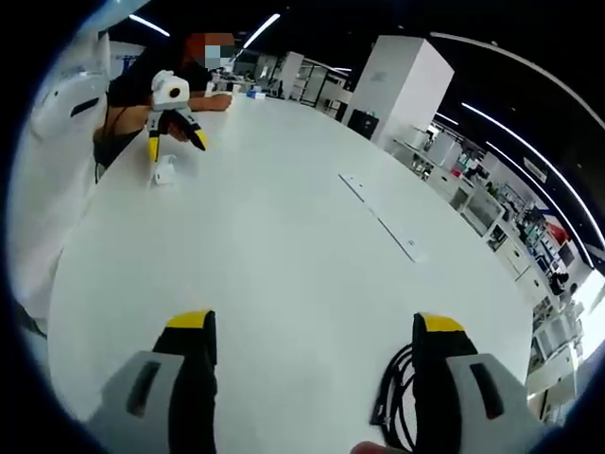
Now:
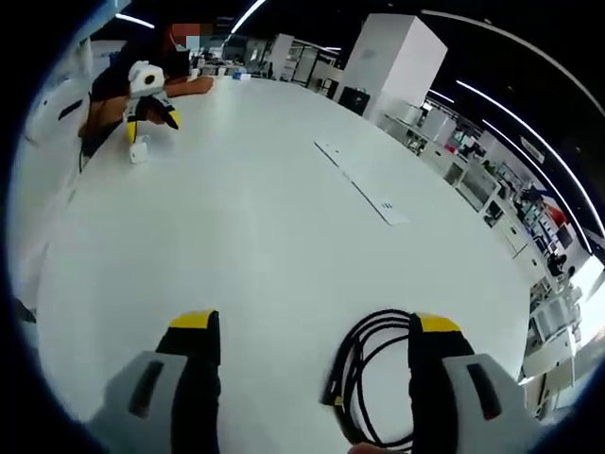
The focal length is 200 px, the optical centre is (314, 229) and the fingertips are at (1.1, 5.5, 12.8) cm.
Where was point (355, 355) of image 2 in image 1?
[397, 382]
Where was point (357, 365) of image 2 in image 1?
[398, 390]
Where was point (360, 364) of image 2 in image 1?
[401, 389]
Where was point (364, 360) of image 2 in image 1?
[404, 386]
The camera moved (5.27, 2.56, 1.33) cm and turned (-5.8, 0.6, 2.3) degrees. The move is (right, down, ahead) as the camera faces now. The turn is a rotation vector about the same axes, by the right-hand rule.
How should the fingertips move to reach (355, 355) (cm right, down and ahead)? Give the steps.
Same point in image 1: (397, 382)
Lens distortion: too large to triangulate
Depth ≈ 15.1 cm
Right of the camera ≈ 3.7 cm
Down from the camera ≈ 11.2 cm
Offset = (right, down, depth) − fingertips = (3.7, 11.2, 15.1) − (1.1, 5.5, 12.8) = (2.6, 5.7, 2.3) cm
Would the fingertips close on that exact spot? no
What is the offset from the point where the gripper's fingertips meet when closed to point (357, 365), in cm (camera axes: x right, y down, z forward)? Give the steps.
Same point in image 1: (398, 390)
Lens distortion: too large to triangulate
Depth ≈ 14.1 cm
Right of the camera ≈ 3.8 cm
Down from the camera ≈ 11.7 cm
Offset = (right, down, depth) − fingertips = (3.8, 11.7, 14.1) − (1.1, 5.5, 12.8) = (2.7, 6.2, 1.3) cm
Would the fingertips close on that exact spot? no
